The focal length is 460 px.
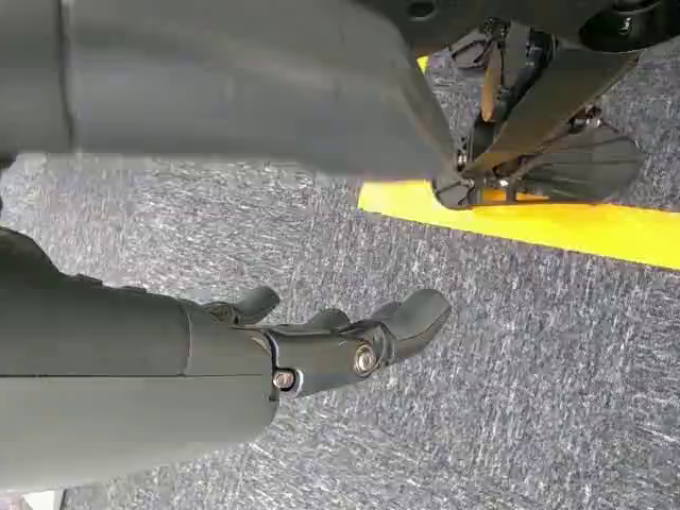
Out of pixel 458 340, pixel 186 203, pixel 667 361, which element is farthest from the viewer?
pixel 186 203

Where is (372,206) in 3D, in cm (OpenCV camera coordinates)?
(4.8, -7.3, 70.1)

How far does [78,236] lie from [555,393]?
1.096 m

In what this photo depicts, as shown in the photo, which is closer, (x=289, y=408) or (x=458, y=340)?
(x=458, y=340)

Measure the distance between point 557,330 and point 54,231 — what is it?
3.953ft

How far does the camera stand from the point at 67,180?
117.6 centimetres

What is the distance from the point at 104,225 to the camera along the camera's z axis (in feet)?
3.496

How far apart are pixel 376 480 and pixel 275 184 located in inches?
19.77

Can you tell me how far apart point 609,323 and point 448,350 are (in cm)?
18.9

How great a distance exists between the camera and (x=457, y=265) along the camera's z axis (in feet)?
2.042

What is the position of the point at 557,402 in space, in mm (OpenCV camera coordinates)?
(252, 172, 541)

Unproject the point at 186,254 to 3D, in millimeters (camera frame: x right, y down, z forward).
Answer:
(-309, -1, 912)

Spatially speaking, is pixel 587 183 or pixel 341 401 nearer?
pixel 587 183

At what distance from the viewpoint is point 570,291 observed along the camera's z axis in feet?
1.793

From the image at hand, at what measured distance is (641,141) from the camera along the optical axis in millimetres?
529

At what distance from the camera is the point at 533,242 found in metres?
0.573

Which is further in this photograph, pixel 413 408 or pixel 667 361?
pixel 413 408

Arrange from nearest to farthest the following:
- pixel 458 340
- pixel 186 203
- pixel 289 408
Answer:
pixel 458 340
pixel 289 408
pixel 186 203

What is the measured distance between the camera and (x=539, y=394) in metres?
0.551

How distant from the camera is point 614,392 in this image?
20.17 inches

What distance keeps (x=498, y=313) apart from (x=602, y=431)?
0.168m

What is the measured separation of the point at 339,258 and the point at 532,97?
1.415 ft

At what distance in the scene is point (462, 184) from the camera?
606mm
